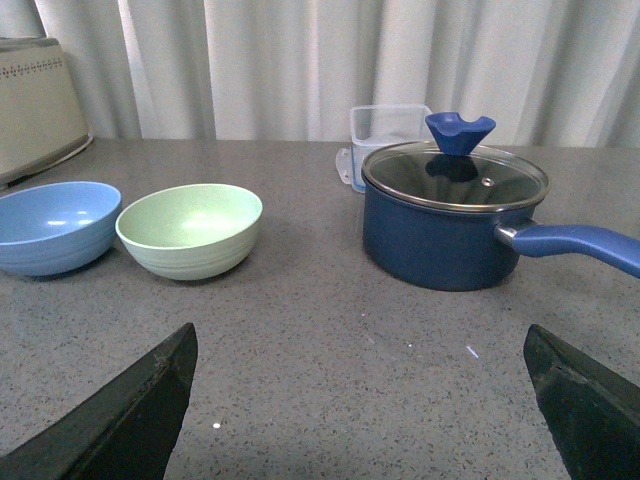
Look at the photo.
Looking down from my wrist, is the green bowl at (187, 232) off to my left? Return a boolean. true
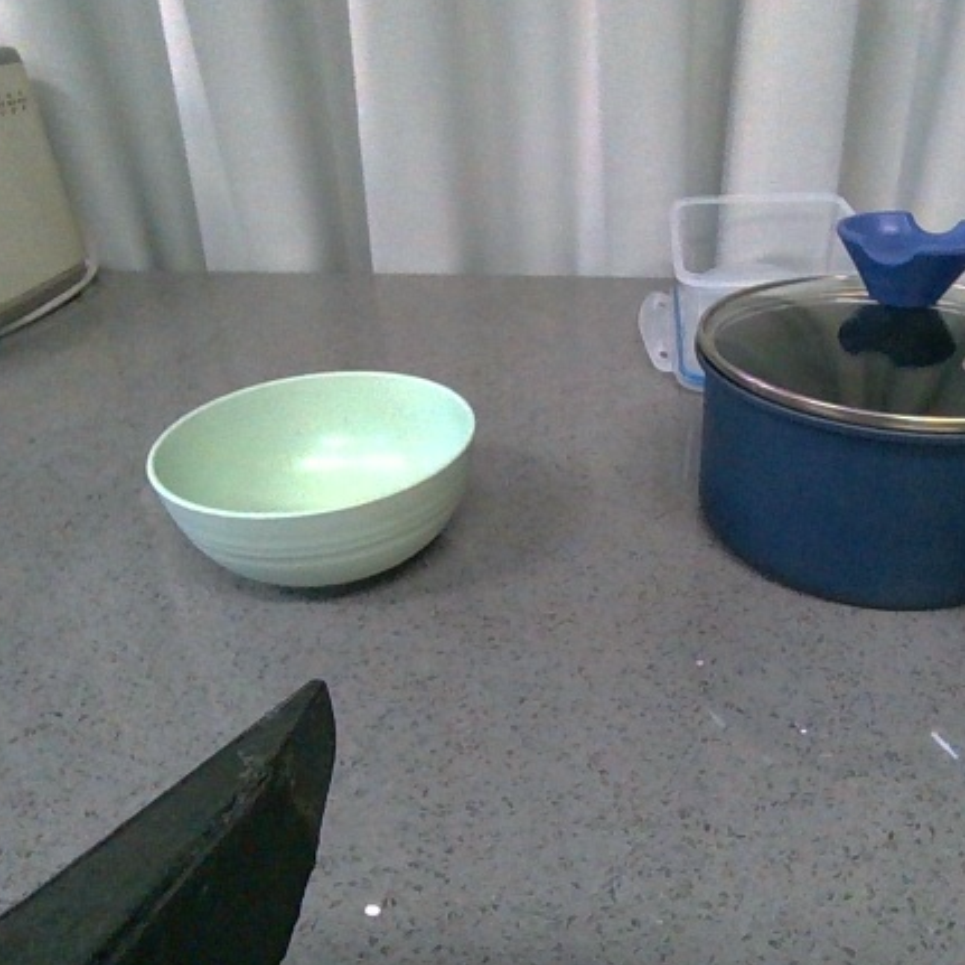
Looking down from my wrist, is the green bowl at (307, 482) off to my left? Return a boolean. true
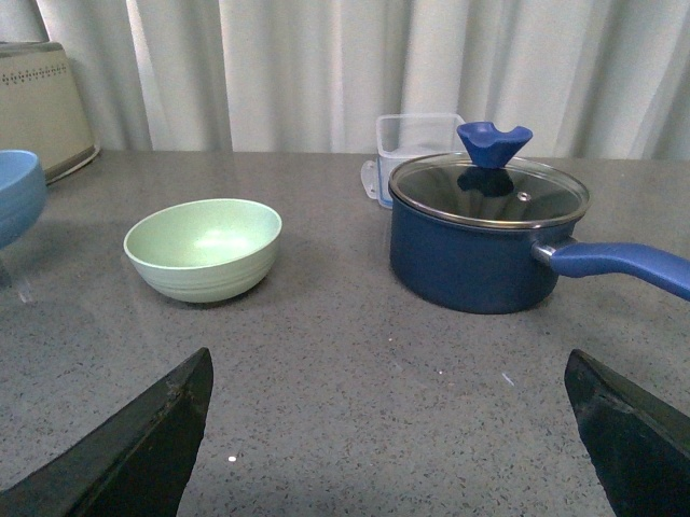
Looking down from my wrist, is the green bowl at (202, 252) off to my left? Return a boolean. true
